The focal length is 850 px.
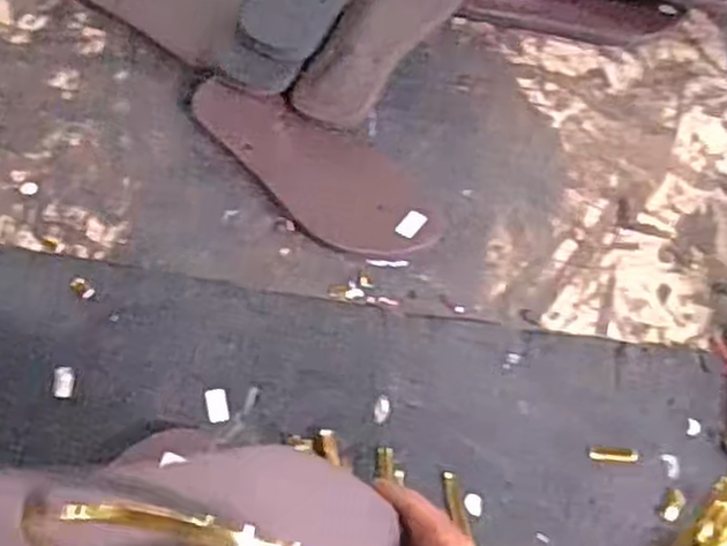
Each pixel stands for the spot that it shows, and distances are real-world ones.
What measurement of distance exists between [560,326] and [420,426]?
0.477 feet

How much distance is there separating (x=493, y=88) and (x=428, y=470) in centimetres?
38.0

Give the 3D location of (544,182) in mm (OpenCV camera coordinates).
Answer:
(155, -78, 748)

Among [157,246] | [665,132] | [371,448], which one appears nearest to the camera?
[371,448]

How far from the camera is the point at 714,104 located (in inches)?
31.86

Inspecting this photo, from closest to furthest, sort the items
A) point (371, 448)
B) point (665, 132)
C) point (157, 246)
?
point (371, 448) < point (157, 246) < point (665, 132)

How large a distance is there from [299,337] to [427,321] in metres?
0.102

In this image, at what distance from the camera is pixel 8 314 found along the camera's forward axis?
0.635 meters

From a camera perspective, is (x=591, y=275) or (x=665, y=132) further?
(x=665, y=132)

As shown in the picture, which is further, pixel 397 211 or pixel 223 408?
pixel 397 211

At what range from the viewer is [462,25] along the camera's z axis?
83.7cm

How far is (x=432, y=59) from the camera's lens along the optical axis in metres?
0.817

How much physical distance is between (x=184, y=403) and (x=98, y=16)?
1.347ft

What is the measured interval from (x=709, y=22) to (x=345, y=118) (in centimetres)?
39.4

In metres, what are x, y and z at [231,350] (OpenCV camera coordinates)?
(-0.101, 0.059, 0.638)

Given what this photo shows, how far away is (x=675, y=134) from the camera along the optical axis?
792mm

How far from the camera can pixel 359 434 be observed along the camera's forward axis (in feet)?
2.009

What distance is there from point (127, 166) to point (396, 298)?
0.846 feet

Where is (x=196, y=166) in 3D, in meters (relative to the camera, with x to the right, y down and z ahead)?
(-0.144, -0.091, 0.718)

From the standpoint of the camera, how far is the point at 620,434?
638 mm

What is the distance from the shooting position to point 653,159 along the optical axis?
0.774 meters

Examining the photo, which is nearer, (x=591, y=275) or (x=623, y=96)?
(x=591, y=275)

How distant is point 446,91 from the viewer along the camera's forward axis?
0.801m
